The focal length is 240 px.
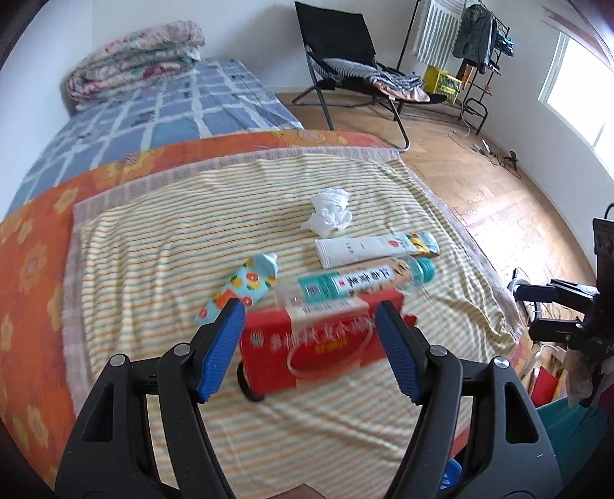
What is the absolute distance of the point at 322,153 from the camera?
0.42 metres

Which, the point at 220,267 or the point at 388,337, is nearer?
the point at 388,337

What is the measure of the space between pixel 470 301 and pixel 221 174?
1.381 feet

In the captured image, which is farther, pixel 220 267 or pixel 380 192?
pixel 380 192

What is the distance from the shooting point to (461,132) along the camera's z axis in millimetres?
1821

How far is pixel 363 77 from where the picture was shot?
73.6 cm

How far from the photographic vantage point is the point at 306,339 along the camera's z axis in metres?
0.16

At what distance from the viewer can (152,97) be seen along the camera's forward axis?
64.6 cm

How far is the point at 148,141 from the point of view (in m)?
0.44

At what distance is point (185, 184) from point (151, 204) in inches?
2.32

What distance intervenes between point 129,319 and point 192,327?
7.6 cm

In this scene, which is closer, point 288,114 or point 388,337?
point 388,337

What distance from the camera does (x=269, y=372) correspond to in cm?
16.0

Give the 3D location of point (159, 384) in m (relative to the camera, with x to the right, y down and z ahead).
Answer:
(-0.047, 0.045, 0.054)

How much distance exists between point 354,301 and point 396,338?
0.09 metres

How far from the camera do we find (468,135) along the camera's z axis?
184.0cm

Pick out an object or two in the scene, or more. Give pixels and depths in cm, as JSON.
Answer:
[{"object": "small patterned carton", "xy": [242, 286], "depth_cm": 23.0}, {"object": "crumpled tissue", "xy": [330, 209], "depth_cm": 29.5}, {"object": "teal cap", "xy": [425, 270], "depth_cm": 25.5}, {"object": "red box", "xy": [319, 346], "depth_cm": 16.7}, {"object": "long white tube box", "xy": [376, 250], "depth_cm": 28.2}]

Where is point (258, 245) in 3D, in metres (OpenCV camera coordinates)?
(-0.059, 0.004, 0.275)
